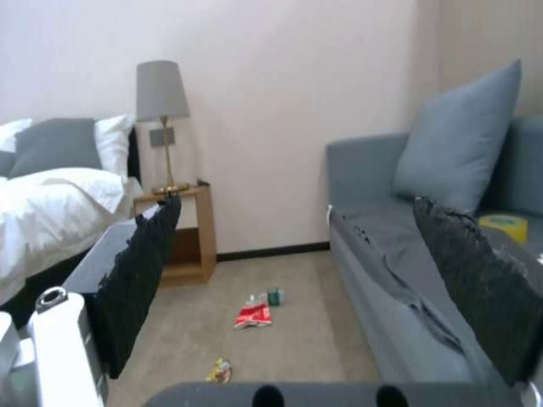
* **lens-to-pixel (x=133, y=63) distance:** 189 cm
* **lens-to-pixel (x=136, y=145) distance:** 193 cm
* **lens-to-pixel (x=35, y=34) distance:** 187 cm
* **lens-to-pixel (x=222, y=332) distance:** 122 cm
